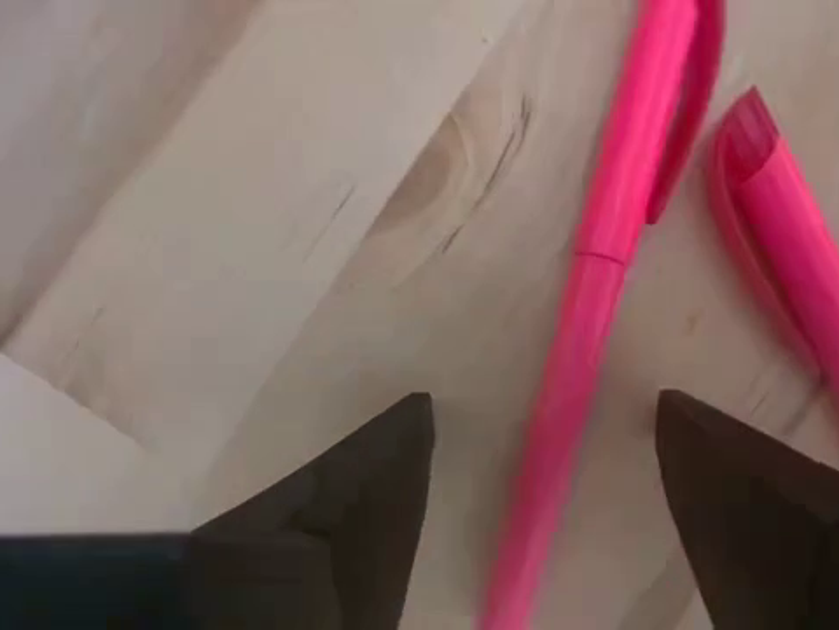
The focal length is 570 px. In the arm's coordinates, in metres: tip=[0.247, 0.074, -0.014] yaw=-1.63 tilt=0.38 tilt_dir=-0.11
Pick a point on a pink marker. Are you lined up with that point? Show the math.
Pink marker: pixel (589, 333)
Where the gripper would land: (547, 415)
Gap right in the picture ≈ 0.008 m
Gap up in the picture ≈ 0.017 m
Picture right, in the arm's axes = (cos(yaw), sin(yaw)) = (cos(-1.63), sin(-1.63)) = (-0.059, -0.998)
Picture up, in the arm's axes = (-sin(yaw), cos(yaw)) = (0.998, -0.059)
Move = gap right × picture right + gap up × picture up = 0.008 × (-0.059, -0.998) + 0.017 × (0.998, -0.059) = (0.016, -0.009) m
New position = tip + move = (0.247, 0.074) + (0.016, -0.009) = (0.263, 0.065) m
Distance to move = √(0.016² + (-0.009)²) = 0.018 m
Lined up (within 0.02 m)? 0.018 < 0.02, so yes
